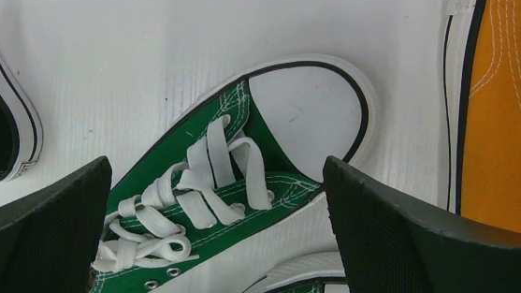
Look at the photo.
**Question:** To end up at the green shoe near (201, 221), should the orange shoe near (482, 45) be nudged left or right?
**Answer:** left

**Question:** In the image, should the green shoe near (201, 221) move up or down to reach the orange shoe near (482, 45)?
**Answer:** up

